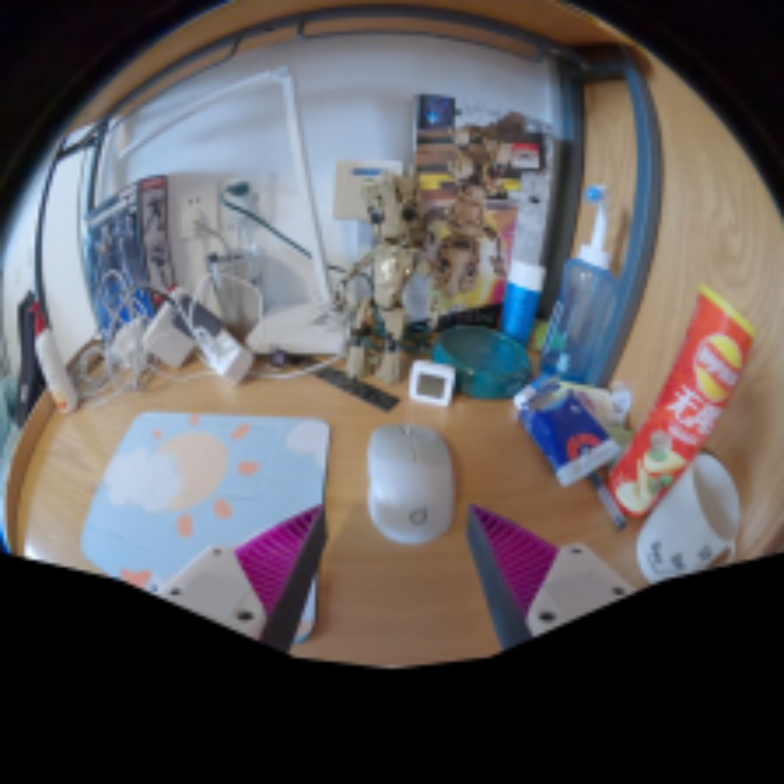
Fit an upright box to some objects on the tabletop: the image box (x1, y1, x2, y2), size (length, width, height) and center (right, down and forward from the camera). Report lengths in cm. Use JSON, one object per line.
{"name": "white computer mouse", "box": [368, 424, 455, 542], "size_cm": [9.6, 6.3, 3.4], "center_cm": [1.4, 6.7, 22.7]}

